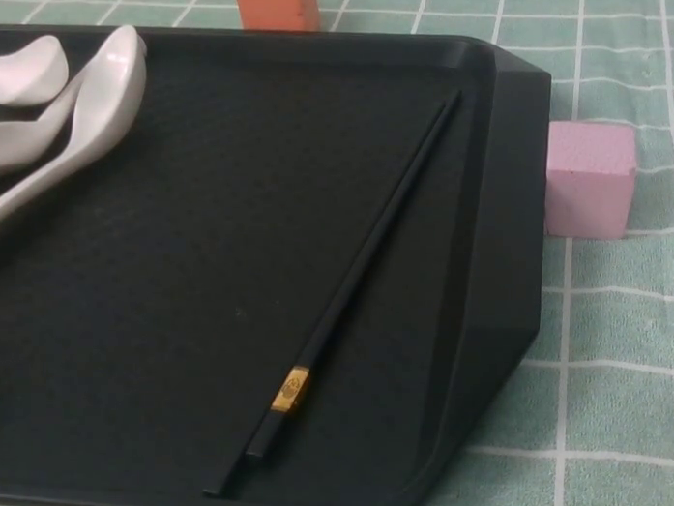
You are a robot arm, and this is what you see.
### What's the camera's distance to point 639,215? Round it. Don't use digits.
Thirty-seven centimetres

### What's the depth to point 609,286? Round it. Don't use digits.
Thirty-four centimetres

### how far away is point 90,230 from the camera in this shot
Round it. Don't use digits.
Thirty-nine centimetres

### Guess how far point 290,417 is from the lens. Round it. Don't use digits.
Thirty centimetres

### How far does point 468,369 lie from the point of view of this shot? Round it. Don't use digits.
Twenty-eight centimetres

